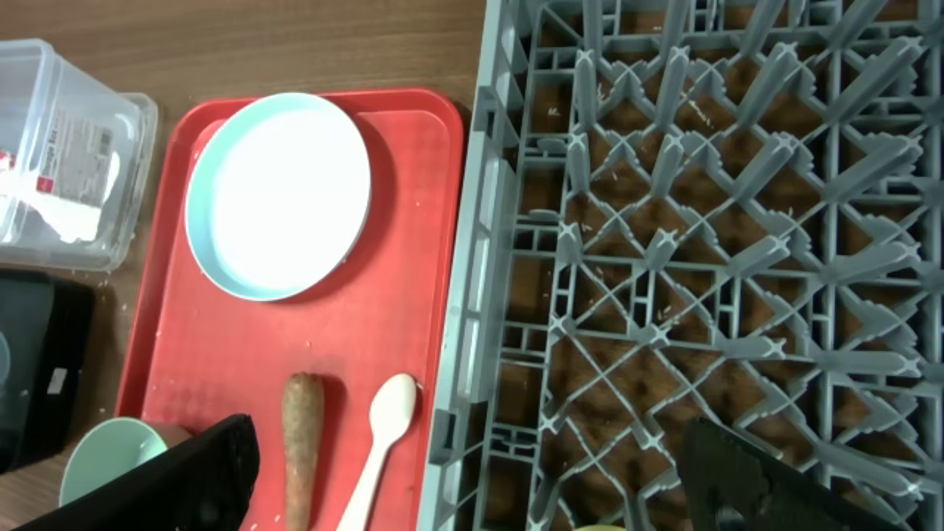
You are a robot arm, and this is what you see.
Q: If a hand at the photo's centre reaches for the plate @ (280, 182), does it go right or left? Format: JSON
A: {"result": "left"}
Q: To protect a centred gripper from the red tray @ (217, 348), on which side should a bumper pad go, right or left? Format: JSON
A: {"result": "left"}
